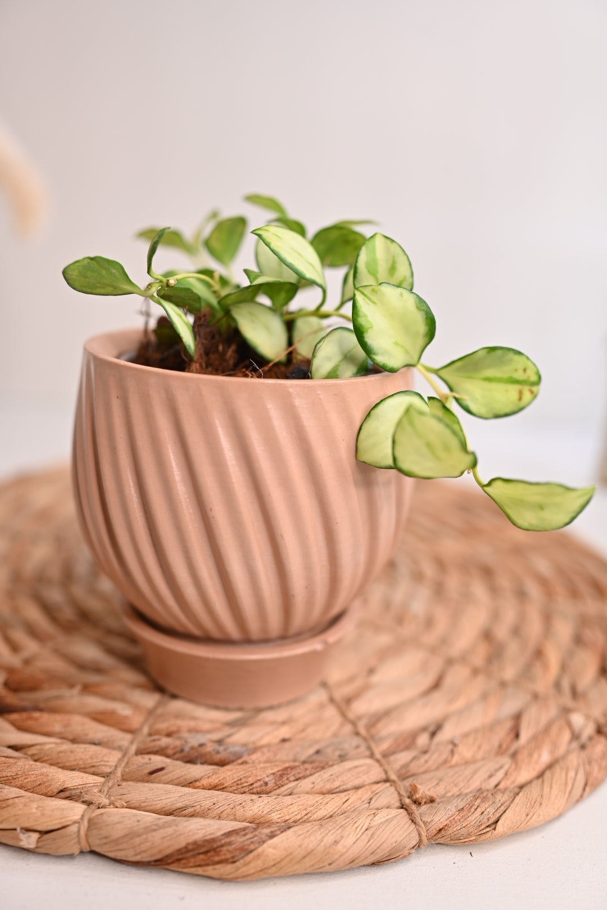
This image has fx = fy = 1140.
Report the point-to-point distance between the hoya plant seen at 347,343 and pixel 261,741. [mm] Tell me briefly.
It's about 138 mm.
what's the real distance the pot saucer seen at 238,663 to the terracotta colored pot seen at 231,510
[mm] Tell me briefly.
Somewhere around 65 mm.
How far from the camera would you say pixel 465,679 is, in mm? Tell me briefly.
I'd say 427 mm.
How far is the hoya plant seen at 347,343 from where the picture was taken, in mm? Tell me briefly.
Maybe 362 mm.
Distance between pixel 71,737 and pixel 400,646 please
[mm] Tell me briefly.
About 138 mm, straight-line.
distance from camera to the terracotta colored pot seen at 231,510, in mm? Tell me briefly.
That's 350 mm.
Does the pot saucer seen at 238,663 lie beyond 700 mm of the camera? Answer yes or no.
no
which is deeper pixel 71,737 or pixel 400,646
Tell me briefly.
The farther one is pixel 400,646.
